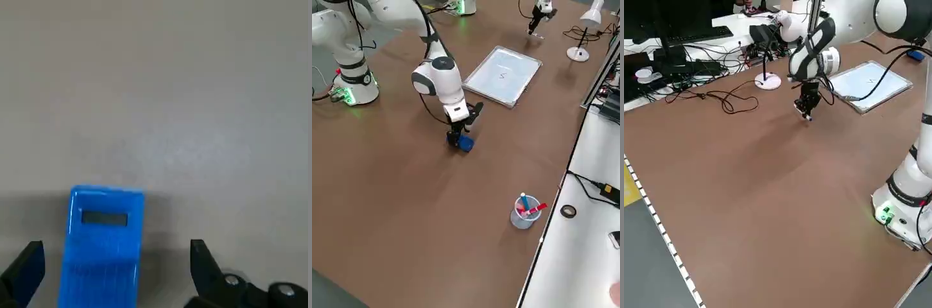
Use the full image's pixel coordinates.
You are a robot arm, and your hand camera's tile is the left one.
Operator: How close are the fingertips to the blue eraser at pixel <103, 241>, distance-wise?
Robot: 11 mm in a straight line.
